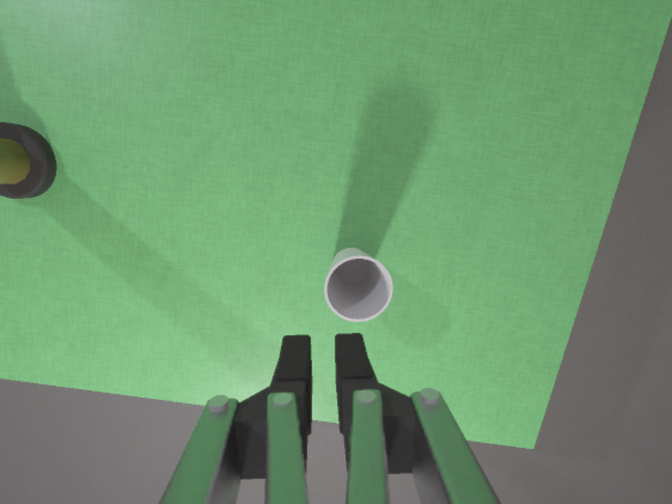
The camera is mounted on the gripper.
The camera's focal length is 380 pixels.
Q: Distance of the spot at (139,172) relative to the cup @ (358,286)?
A: Best guess: 315 mm.
Q: distance from camera to the cup @ (358,286)?
A: It's about 494 mm away.
Q: Checking: how far is the spot at (419,295) from my camera right now?
A: Estimated at 519 mm.
Q: Please tell me the depth of the spot at (537,363) as seen from the camera.
A: The camera is 545 mm from the spot at (537,363).
Q: how far is the spot at (83,396) from the spot at (590,14) in real life
A: About 1608 mm apart.
Q: Depth to the spot at (83,396), please.
A: Roughly 1251 mm from the viewpoint.
